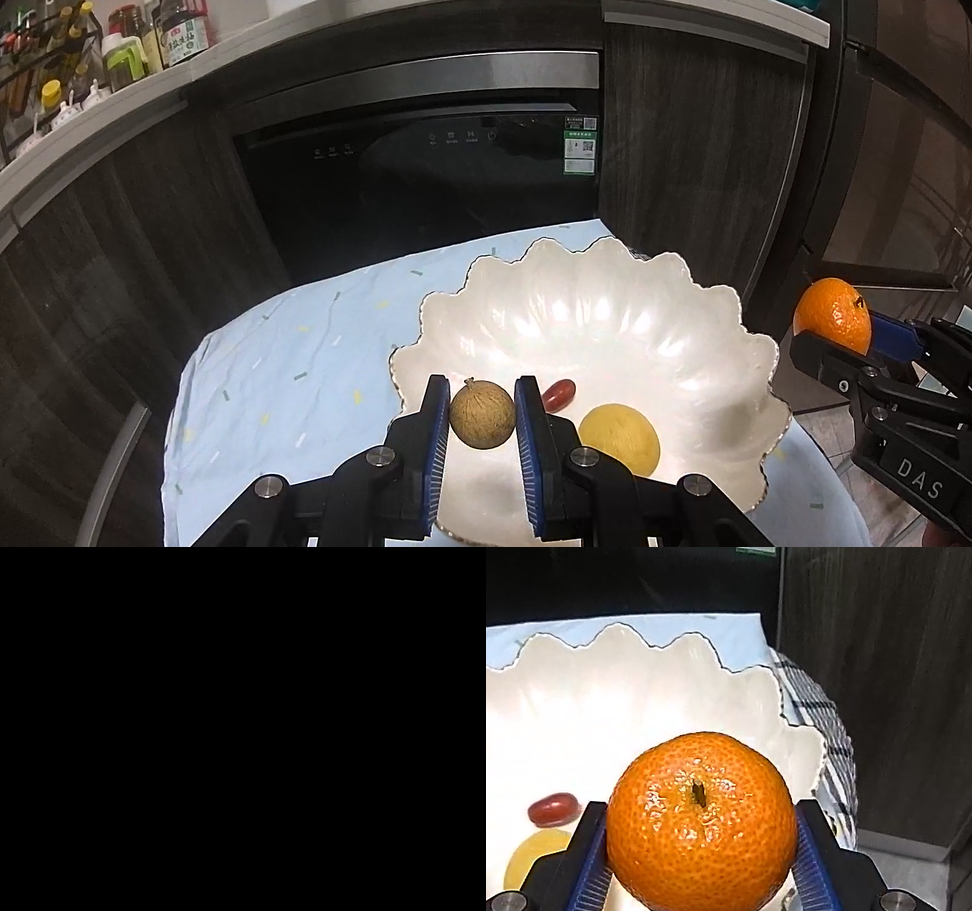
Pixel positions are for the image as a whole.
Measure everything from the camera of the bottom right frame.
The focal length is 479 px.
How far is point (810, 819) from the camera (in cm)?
10.4
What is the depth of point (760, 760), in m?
0.108
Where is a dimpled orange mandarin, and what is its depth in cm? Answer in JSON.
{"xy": [700, 826], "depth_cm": 9.4}
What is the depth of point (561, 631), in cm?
47.1
